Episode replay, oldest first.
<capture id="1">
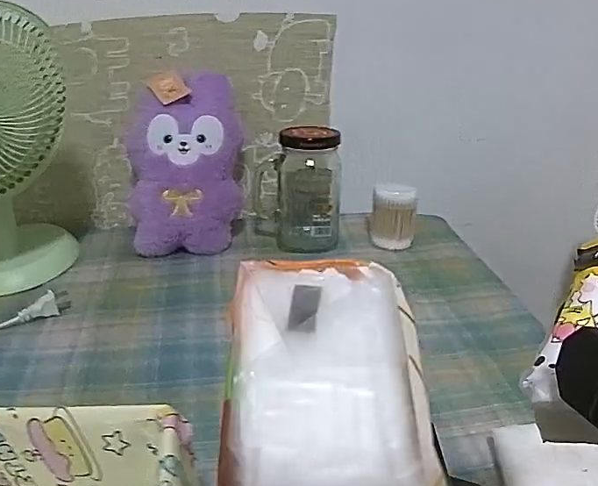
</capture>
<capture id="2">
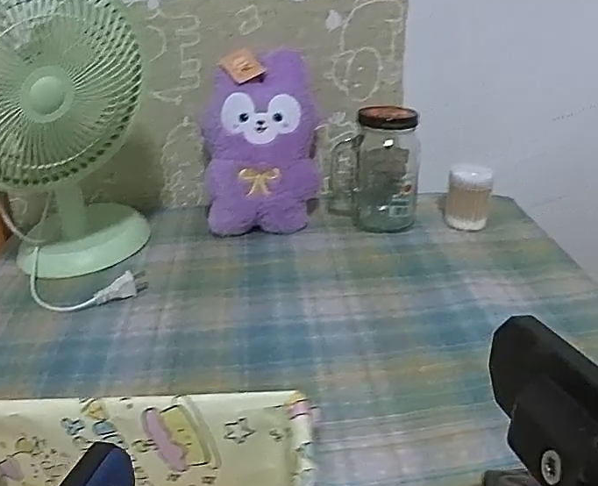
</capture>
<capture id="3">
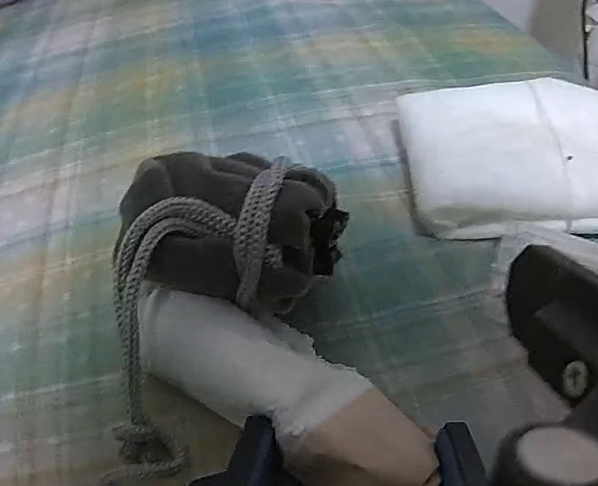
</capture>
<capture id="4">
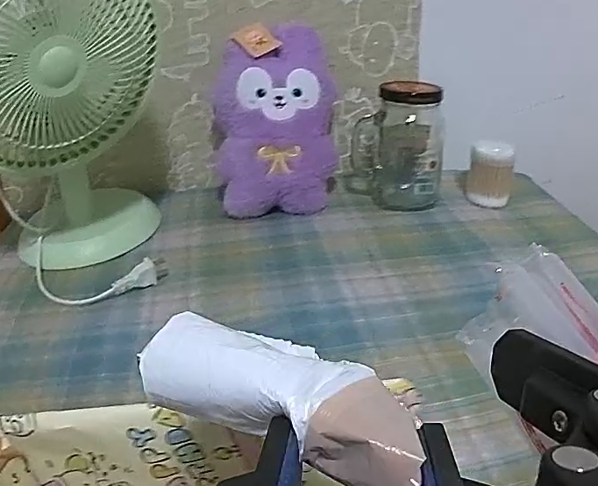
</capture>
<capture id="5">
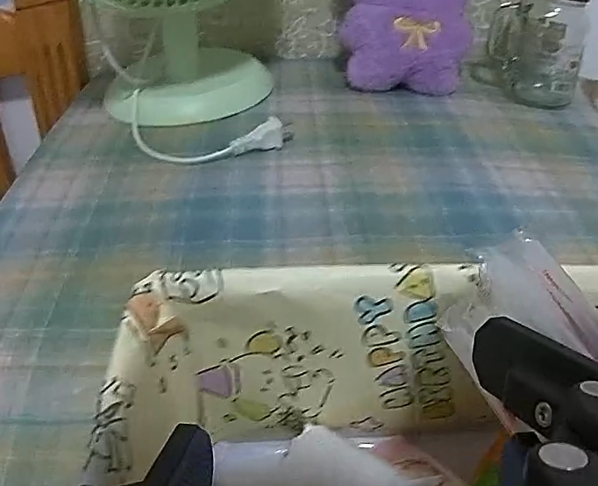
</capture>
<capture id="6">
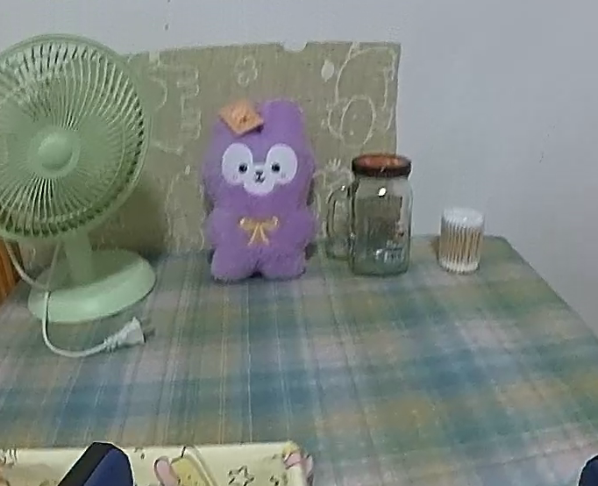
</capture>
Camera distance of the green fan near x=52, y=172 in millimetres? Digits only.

496

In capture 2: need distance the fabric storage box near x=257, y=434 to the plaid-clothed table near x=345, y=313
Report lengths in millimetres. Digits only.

247

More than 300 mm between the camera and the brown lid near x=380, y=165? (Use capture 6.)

yes

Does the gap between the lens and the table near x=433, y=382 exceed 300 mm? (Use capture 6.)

yes

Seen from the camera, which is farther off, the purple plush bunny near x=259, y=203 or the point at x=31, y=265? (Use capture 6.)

point at x=31, y=265

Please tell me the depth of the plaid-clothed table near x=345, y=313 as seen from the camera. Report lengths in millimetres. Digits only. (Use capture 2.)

494

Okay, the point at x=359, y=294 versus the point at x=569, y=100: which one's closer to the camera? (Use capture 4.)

point at x=359, y=294

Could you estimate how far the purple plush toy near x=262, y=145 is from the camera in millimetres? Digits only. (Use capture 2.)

617

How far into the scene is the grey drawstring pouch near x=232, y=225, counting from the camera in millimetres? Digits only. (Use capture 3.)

127

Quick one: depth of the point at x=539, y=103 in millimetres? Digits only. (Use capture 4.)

713

